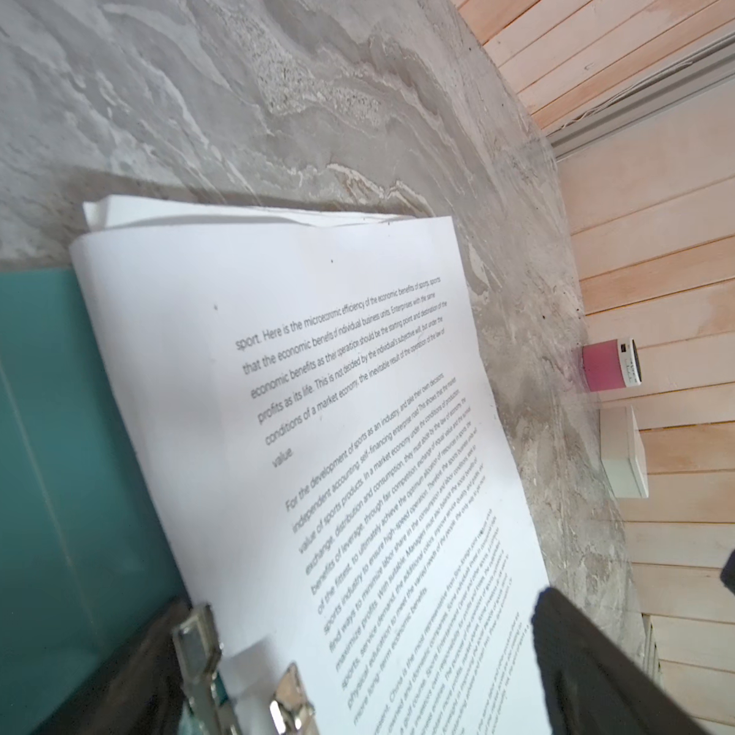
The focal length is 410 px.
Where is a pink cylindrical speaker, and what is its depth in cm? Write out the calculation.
Position in the image: (609, 358)
Edges: (607, 341), (614, 388)
Span in pixels = √((614 - 607)² + (388 - 341)²) = 48 px
Physical span ≈ 5.9 cm
Depth = focal length × physical span / span in pixels = 410 × 5.9 / 48 = 50.4 cm
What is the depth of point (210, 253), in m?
0.118
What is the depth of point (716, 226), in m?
0.581
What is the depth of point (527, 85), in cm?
52.8
